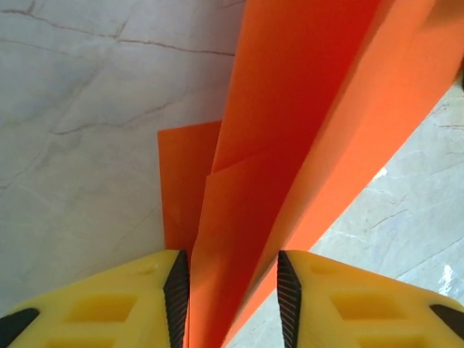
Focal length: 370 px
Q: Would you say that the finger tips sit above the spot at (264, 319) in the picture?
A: yes
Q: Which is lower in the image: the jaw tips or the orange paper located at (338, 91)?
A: the jaw tips
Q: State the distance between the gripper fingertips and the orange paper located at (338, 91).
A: approx. 5.2 centimeters
